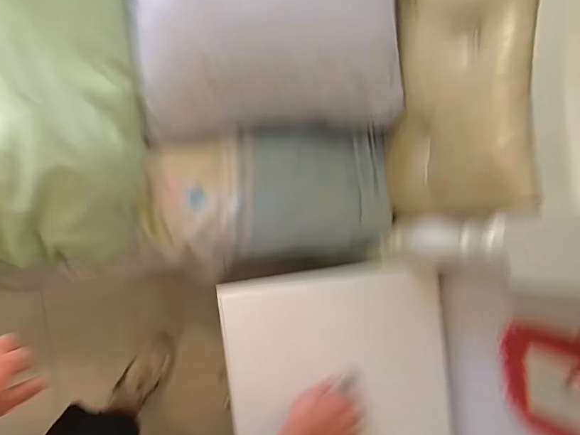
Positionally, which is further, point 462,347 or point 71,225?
point 462,347

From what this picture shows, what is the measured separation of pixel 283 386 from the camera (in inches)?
35.46

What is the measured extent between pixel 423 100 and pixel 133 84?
1.408ft

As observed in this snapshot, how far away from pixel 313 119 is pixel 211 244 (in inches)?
11.05

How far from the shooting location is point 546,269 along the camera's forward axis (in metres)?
0.51

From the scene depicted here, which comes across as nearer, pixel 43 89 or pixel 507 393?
pixel 43 89

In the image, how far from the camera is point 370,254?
84.1 cm

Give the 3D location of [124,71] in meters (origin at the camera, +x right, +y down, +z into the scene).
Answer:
(-0.253, -0.220, 0.638)

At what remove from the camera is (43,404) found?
1092 millimetres

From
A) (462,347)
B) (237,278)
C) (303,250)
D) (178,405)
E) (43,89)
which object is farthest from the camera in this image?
(178,405)

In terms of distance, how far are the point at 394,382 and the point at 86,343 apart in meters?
0.86

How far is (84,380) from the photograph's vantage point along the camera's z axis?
3.780 ft

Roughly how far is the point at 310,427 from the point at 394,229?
15.85 inches

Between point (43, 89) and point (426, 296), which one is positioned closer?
point (43, 89)

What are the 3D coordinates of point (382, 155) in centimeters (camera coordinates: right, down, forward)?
(14.9, -10.2, 77.8)

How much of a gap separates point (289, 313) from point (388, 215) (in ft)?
0.95

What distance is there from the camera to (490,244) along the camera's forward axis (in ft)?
1.92

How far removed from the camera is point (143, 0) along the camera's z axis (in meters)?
0.64

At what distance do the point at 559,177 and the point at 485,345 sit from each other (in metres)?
0.35

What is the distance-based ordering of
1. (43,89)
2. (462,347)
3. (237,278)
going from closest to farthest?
1. (43,89)
2. (462,347)
3. (237,278)

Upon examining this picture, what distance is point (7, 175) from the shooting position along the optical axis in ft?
1.76

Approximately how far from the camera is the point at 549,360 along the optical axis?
61.3cm

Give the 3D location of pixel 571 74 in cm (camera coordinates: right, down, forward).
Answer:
(26.6, -13.4, 48.5)
